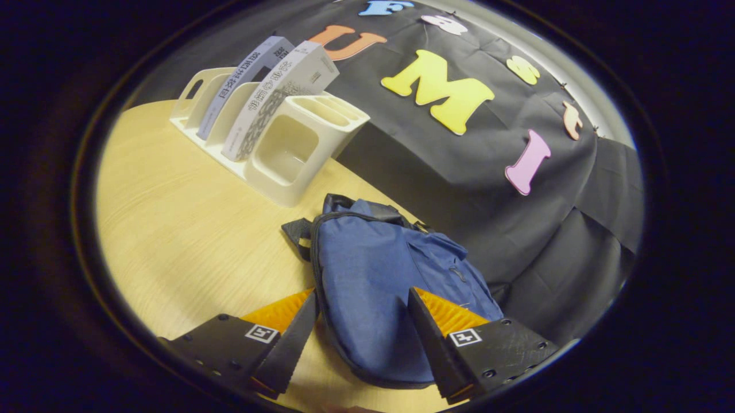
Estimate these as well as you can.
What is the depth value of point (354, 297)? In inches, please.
5.4in
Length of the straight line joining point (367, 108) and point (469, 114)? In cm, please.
36.6cm
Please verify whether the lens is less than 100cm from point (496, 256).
yes
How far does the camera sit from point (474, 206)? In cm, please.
63.7cm
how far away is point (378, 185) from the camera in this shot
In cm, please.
67.7cm
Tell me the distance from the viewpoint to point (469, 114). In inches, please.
19.1in
